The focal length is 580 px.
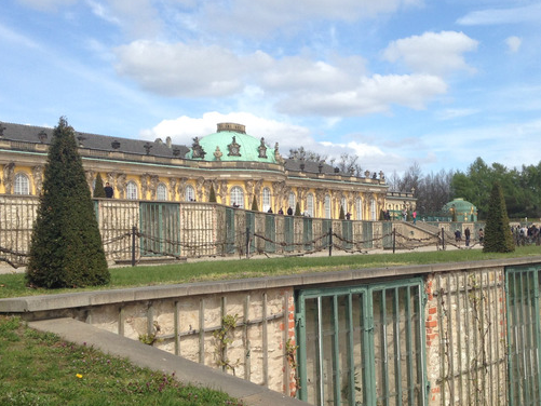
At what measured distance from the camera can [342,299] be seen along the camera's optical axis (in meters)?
8.24

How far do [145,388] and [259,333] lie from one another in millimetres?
2768

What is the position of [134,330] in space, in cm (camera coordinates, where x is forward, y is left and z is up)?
(646, 149, -142)

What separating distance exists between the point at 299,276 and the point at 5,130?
5183 cm

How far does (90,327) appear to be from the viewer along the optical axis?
5.97 m

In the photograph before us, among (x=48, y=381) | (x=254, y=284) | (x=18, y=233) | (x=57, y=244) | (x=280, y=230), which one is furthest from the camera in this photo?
(x=280, y=230)

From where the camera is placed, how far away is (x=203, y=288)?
6794 millimetres

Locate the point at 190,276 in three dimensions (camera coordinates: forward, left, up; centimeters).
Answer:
(981, 133, -125)

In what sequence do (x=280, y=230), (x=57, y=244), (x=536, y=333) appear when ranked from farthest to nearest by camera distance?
(x=280, y=230), (x=536, y=333), (x=57, y=244)

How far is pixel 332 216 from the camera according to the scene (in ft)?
230

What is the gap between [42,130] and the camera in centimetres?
5616

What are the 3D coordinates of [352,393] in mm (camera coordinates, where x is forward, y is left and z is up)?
(7944, -1152, -2679)

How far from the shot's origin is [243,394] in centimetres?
486

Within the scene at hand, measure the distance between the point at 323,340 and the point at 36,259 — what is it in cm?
439

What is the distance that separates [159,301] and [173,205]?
1287cm

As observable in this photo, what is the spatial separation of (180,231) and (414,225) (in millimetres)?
26108

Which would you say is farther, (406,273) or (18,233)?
(18,233)

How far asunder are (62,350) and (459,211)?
65976mm

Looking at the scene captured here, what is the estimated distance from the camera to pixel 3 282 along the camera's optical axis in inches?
365

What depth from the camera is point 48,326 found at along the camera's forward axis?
5.91 m

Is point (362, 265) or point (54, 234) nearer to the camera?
point (54, 234)

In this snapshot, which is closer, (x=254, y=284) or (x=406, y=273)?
(x=254, y=284)

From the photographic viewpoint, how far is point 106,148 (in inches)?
2387
